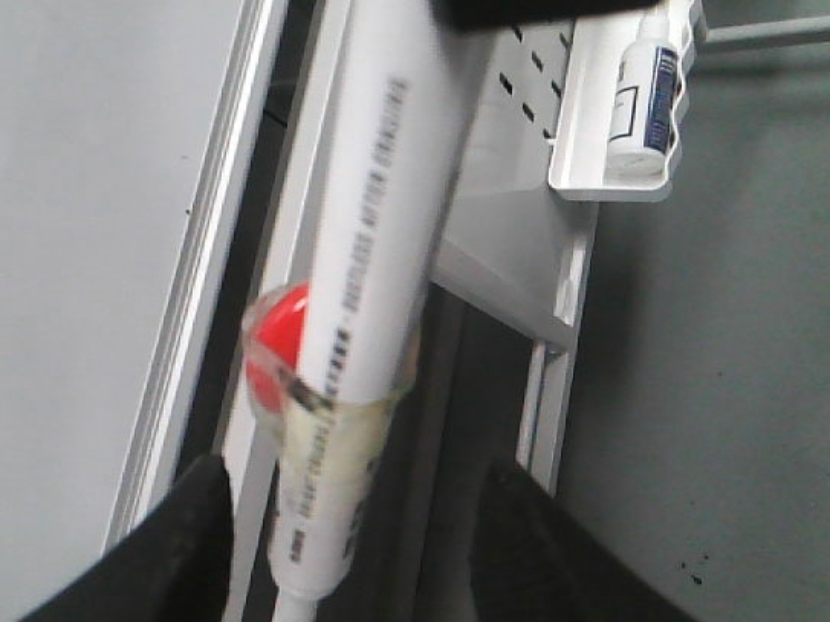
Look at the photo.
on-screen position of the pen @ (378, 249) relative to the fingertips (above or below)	above
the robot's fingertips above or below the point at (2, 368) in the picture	below
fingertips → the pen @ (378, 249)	5 cm
